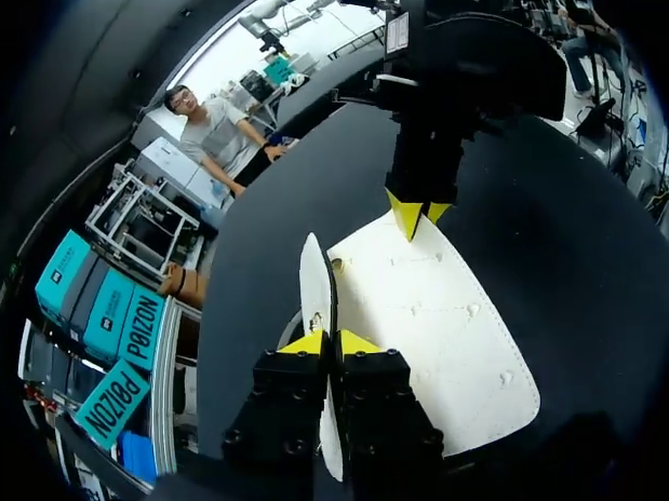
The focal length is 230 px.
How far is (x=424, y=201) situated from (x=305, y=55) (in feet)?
15.763

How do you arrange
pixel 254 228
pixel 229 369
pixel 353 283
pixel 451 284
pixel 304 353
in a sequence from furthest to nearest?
pixel 254 228 → pixel 229 369 → pixel 353 283 → pixel 451 284 → pixel 304 353

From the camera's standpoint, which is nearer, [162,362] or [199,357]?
[199,357]

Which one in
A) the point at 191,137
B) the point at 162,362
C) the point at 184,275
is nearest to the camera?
the point at 162,362

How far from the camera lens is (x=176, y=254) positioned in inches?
119.14

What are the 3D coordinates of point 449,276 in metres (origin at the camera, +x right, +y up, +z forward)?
(0.074, -0.017, 0.134)

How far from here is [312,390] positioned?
0.231 ft

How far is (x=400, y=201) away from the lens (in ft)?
0.517

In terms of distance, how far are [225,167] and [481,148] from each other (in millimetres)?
1515

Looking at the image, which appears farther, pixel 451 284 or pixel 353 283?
pixel 353 283

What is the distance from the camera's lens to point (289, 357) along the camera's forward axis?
0.276 feet

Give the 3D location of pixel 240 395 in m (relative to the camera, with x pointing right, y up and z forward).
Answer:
(-0.130, -0.202, 0.251)

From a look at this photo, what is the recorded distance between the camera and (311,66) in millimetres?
3351

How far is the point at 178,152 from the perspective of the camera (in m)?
3.616

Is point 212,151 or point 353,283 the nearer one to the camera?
point 353,283

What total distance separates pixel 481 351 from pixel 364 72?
1095mm

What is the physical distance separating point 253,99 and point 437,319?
5106 mm

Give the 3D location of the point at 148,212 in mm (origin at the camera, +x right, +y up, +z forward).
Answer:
(-2865, 596, 2637)

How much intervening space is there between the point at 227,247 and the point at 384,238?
0.460m

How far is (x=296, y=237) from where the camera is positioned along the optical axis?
35.6cm

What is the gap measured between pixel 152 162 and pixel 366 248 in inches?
176.23

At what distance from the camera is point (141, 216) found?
94.02 inches

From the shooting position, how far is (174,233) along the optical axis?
2873 millimetres
